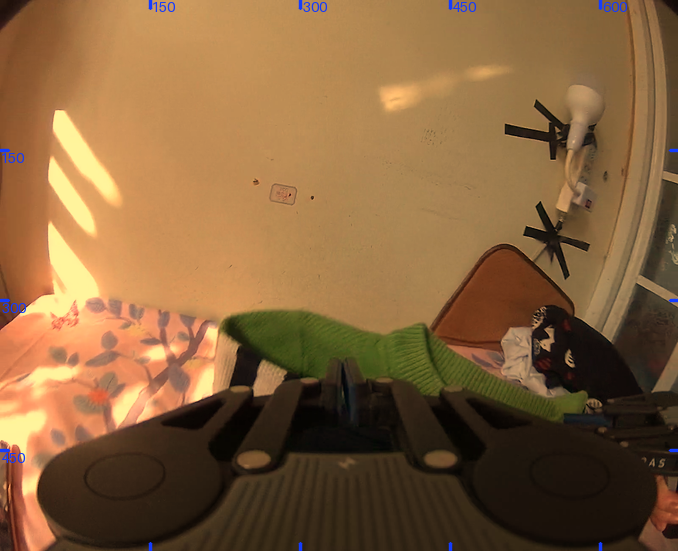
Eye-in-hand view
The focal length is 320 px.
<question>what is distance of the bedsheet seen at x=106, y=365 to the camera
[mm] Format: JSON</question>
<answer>{"estimate_mm": 293}</answer>
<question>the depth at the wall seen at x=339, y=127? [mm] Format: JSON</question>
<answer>{"estimate_mm": 377}</answer>
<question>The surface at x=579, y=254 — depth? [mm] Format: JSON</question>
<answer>{"estimate_mm": 555}</answer>
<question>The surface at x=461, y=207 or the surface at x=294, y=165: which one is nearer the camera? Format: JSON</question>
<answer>{"estimate": "surface at x=294, y=165"}</answer>
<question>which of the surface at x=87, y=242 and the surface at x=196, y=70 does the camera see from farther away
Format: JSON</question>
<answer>{"estimate": "surface at x=87, y=242"}</answer>
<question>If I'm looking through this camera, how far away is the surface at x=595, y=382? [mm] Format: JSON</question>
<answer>{"estimate_mm": 358}</answer>
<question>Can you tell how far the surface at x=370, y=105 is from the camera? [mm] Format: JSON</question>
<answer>{"estimate_mm": 371}</answer>
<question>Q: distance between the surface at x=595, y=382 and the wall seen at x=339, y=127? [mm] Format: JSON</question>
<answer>{"estimate_mm": 524}</answer>
